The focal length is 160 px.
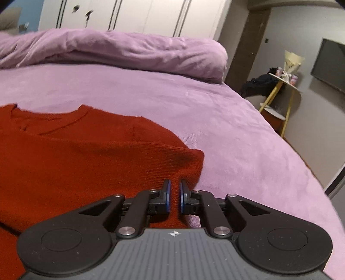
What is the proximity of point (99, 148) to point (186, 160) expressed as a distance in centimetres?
10.0

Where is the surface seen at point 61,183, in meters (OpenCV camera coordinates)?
(-0.108, 0.036, 0.121)

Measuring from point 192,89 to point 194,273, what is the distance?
0.497m

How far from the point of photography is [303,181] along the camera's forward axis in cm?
22.3

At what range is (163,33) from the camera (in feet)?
5.103

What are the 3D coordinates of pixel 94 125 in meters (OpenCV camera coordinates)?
(-0.113, -0.028, 0.202)

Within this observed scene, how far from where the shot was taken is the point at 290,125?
1562mm

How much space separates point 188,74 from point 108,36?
1.271 ft

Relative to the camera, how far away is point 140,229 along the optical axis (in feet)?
0.188

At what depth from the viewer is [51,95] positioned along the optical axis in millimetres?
258

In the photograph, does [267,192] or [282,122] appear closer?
[267,192]

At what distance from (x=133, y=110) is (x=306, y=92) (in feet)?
6.529

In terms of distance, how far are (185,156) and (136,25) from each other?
77.78 inches

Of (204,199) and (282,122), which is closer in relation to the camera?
(204,199)

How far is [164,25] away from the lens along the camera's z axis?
1.492 m

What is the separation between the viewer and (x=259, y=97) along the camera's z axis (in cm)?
184.1

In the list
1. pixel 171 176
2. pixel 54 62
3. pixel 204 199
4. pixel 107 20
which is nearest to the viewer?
pixel 204 199

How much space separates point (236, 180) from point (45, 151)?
0.777 ft

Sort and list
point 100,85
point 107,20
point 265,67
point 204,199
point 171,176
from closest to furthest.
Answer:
point 204,199 → point 171,176 → point 100,85 → point 107,20 → point 265,67

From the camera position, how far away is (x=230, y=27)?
272.8 centimetres

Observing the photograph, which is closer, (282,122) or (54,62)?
(54,62)

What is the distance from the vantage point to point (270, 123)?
1.702 metres

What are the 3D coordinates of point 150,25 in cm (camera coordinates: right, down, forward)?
(-28.5, -142.7, 146.9)
